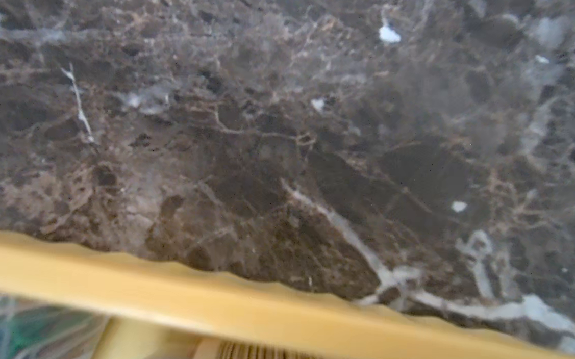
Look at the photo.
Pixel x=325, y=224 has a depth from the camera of 112 mm.
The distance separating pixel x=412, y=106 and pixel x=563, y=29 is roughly 54 mm.
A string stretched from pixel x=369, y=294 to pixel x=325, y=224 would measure 25 mm.
